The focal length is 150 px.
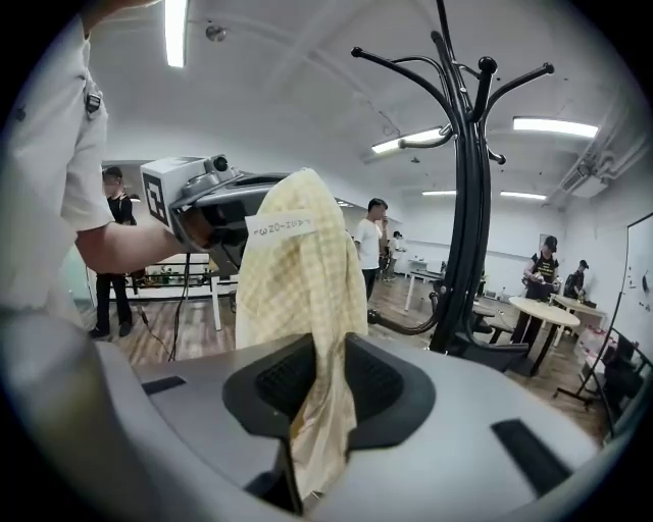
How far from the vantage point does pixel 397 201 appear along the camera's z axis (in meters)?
5.01

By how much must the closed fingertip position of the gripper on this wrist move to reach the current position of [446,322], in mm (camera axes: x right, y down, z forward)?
(179, 42, 86)

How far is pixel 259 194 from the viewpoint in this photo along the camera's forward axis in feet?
0.37

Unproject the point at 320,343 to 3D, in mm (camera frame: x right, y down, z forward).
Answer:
(-8, 56, 96)

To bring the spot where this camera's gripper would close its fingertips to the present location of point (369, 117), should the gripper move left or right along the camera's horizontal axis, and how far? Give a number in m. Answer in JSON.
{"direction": "right", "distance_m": 0.713}

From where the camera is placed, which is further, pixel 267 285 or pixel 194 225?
pixel 194 225

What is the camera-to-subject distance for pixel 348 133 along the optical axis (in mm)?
2837

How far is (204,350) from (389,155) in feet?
15.74

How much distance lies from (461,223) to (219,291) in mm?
3018

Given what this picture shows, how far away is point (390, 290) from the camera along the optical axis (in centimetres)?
384.5

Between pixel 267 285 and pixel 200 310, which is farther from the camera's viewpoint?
pixel 200 310

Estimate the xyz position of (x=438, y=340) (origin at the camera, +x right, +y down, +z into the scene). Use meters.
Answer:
(0.166, 0.126, 0.199)

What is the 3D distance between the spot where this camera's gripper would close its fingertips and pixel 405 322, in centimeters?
256.5

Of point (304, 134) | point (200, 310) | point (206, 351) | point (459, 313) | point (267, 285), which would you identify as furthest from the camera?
point (304, 134)

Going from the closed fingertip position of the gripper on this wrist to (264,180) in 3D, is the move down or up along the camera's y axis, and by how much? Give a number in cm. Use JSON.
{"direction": "up", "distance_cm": 14.3}

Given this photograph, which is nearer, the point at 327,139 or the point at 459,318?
the point at 459,318

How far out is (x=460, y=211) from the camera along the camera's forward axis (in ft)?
0.58

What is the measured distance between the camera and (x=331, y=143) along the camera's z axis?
306.9 cm

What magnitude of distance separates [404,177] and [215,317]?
5374mm

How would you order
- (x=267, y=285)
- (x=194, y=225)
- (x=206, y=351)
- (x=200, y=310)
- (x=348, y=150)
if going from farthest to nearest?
(x=348, y=150)
(x=200, y=310)
(x=206, y=351)
(x=194, y=225)
(x=267, y=285)

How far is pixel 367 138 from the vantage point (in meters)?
2.86

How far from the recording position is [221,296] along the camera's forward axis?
2342 millimetres

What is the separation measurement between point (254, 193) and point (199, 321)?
92.56 inches

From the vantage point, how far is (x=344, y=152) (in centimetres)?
333.5

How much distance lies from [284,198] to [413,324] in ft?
8.65

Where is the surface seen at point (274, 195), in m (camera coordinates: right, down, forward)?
(-0.041, -0.047, 0.103)

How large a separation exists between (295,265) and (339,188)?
3.84 meters
